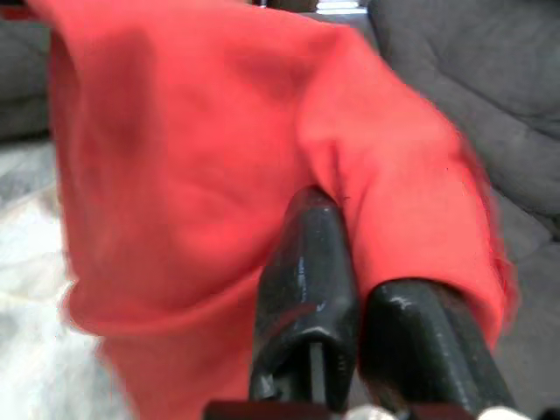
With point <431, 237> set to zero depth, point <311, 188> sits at two centimetres.
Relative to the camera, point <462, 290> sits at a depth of six centimetres.
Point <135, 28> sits ten centimetres from the camera.
